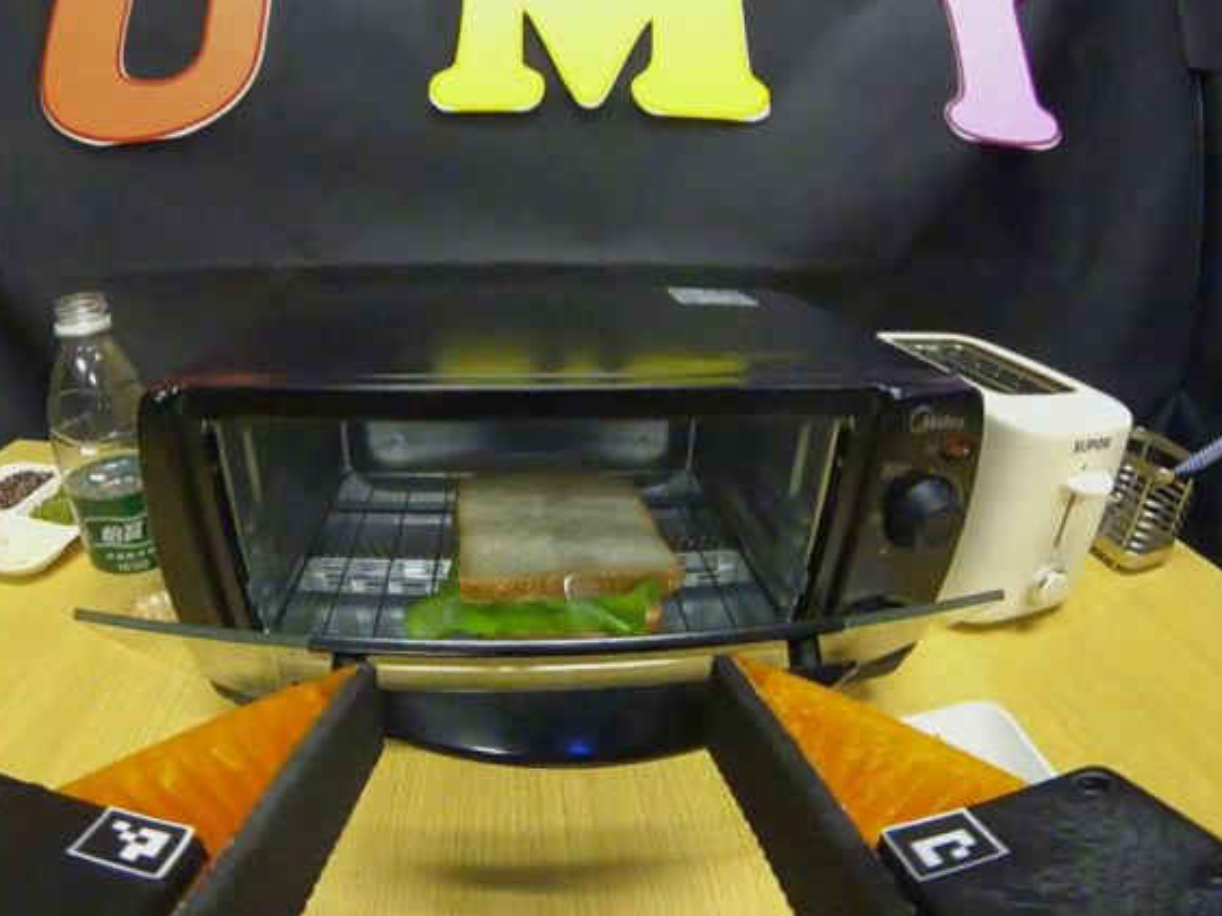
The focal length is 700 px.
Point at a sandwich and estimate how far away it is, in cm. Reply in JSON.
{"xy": [569, 567], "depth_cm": 28.0}
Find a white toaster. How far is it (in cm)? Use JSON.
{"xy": [1051, 441], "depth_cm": 29.1}
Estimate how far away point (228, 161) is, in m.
0.553
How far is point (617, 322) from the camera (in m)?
0.309
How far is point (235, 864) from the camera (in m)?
0.066
